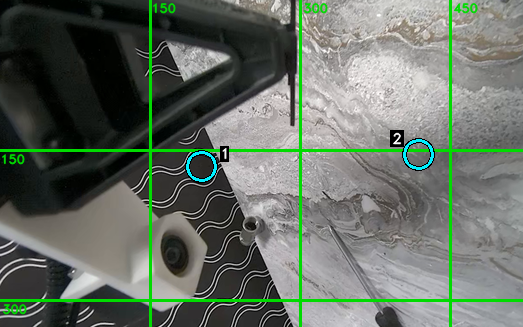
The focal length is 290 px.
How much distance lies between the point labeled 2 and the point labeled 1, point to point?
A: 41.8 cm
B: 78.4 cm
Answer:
A
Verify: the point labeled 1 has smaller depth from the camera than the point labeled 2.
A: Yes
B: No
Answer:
B
